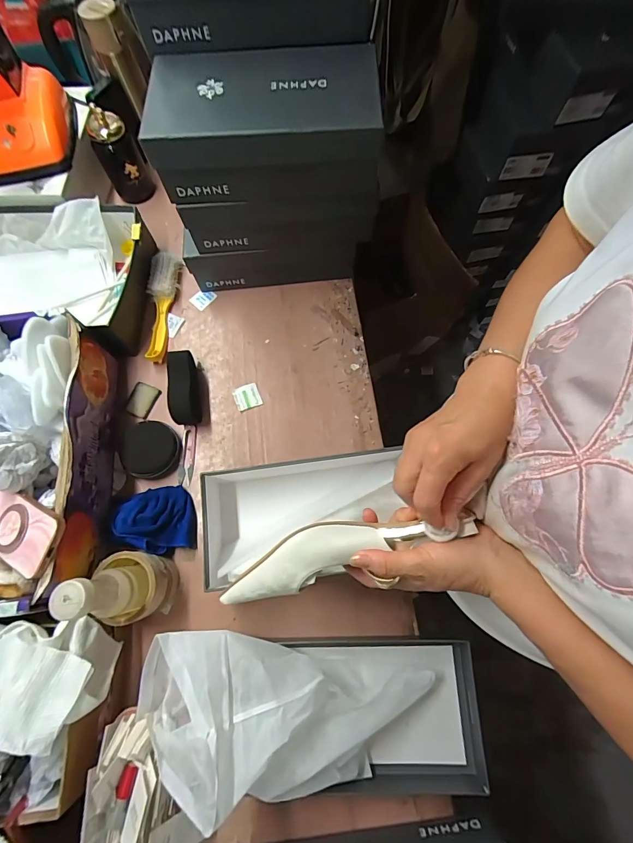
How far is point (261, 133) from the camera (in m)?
0.46
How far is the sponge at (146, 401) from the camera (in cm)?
65.4
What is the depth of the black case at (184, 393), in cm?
62.8
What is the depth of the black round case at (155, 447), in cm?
60.8
